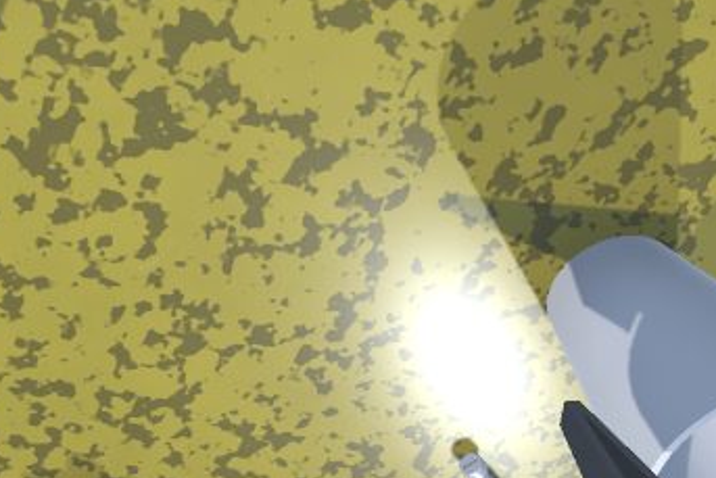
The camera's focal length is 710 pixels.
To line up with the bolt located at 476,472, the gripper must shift right.
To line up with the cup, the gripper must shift right.
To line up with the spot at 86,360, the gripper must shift left.
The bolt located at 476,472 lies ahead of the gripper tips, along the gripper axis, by 140 mm.
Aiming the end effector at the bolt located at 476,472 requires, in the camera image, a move down.
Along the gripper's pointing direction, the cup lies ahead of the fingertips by 75 mm.
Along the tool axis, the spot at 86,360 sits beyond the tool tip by 132 mm.
